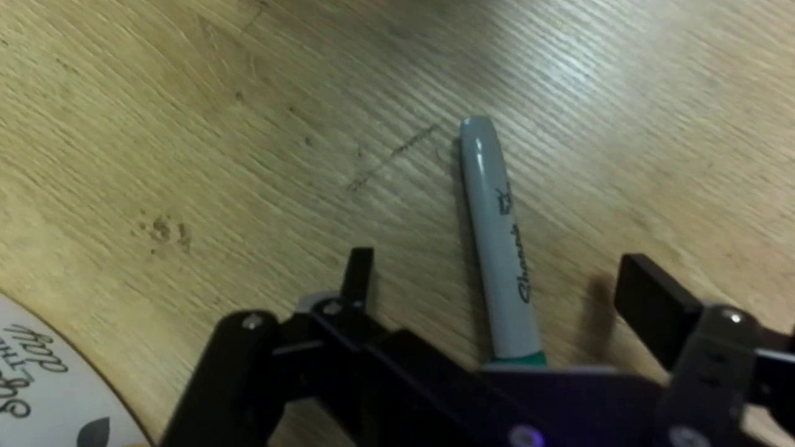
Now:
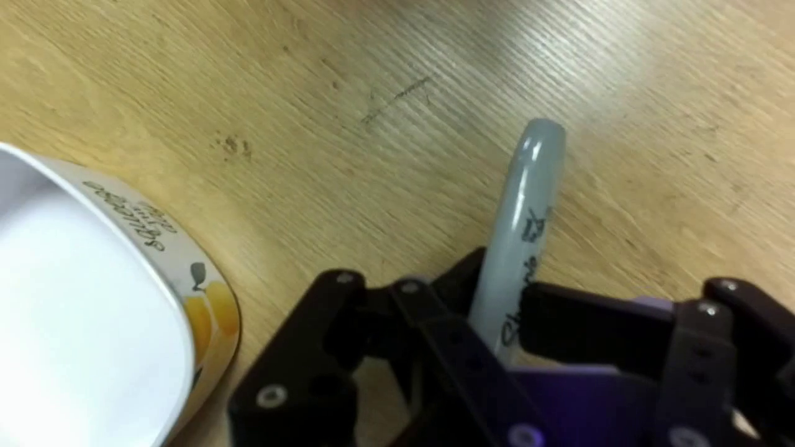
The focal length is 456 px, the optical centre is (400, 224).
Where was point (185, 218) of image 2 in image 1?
[90, 340]
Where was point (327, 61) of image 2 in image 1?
[296, 110]
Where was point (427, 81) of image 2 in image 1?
[435, 129]
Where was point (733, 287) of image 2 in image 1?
moved
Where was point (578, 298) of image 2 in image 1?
on the gripper
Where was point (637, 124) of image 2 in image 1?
[728, 175]
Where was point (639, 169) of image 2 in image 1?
[739, 236]
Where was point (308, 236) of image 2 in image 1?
hidden
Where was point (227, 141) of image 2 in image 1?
[156, 225]
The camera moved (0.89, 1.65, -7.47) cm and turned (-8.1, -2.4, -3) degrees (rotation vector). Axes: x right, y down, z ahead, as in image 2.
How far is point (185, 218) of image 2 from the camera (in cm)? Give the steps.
In image 1: (90, 340)
Lens distortion: small
Corrected for the turn = (90, 340) rotated by (8.1, 2.4, 3) degrees = (120, 256)
Shift in x = 120 - 185 = -65 px
Pixels from centre = 120 - 400 = -280 px
Depth = (focal length × move right - pixels from centre × move ahead) / shift = (456 × 0.89 - (-280) × (-7.47)) / (-65) = (405.84 - 2091.6) / (-65) = -1685.76 / (-65) = 25.9 cm
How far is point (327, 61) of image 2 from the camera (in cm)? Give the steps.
In image 1: (296, 110)
Lens distortion: small
Corrected for the turn = (296, 110) rotated by (8.1, 2.4, 3) degrees = (320, 35)
Shift in y = 35 - 61 = -26 px
Pixels from centre = 35 - 224 = -189 px
Depth = (focal length × move down - pixels from centre × move ahead) / shift = (456 × 1.65 - (-189) × (-7.47)) / (-26) = (752.4 - 1411.83) / (-26) = -659.43 / (-26) = 25.4 cm
